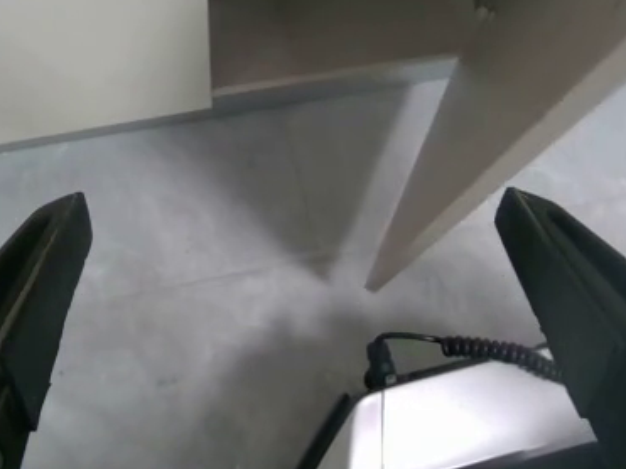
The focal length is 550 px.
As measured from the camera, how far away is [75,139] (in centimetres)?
83.9

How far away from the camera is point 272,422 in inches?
29.93

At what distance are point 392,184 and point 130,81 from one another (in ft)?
1.45

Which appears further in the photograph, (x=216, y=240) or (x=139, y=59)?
(x=216, y=240)

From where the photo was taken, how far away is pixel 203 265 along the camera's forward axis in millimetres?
819

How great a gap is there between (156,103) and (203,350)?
350mm

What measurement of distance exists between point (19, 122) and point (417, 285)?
61.0 centimetres

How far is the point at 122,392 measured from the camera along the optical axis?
0.74 m

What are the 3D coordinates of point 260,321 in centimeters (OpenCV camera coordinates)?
(-7.9, 12.7, 80.5)

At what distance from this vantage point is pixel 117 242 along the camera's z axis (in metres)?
0.81

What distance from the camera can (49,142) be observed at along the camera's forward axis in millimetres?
828

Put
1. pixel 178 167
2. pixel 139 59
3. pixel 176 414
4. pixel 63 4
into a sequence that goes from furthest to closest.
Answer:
pixel 178 167
pixel 176 414
pixel 139 59
pixel 63 4

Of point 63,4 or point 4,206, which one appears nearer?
point 63,4

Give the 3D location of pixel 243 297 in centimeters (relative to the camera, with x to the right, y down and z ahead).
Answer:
(-10.5, 9.4, 81.3)

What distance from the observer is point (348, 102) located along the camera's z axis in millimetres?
952

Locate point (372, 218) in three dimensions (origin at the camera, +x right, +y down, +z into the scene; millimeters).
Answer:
(89, -25, 888)

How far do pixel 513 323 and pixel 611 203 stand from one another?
0.959 feet

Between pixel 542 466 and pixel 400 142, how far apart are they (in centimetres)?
54.2

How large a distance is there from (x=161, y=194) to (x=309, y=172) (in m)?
0.24

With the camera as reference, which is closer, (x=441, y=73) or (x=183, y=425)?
(x=183, y=425)

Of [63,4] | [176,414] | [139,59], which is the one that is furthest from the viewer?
[176,414]

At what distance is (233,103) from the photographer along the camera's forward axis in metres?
0.84

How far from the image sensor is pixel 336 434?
0.55 meters
